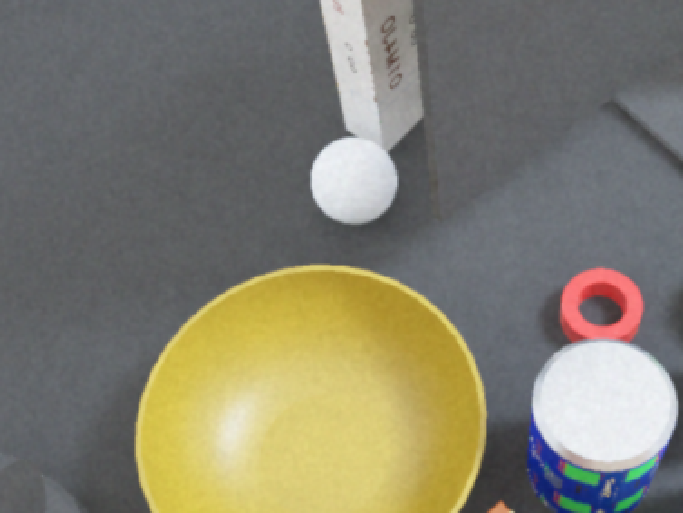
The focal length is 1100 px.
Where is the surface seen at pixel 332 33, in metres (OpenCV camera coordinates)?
(-0.005, -0.139, 0.697)

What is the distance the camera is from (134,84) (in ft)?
2.736

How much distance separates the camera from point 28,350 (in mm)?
735

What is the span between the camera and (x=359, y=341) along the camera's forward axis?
2.250ft

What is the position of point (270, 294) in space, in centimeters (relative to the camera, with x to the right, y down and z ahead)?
(-4.3, 2.3, 67.5)

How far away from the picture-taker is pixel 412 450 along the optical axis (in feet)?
2.165

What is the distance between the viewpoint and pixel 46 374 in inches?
28.53

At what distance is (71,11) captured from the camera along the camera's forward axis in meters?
0.876

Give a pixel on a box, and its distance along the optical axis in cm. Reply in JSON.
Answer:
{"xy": [368, 8], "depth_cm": 65.2}

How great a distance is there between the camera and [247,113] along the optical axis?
2.652ft

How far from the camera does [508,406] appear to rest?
67.3 centimetres

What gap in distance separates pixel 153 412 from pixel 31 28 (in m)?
0.375
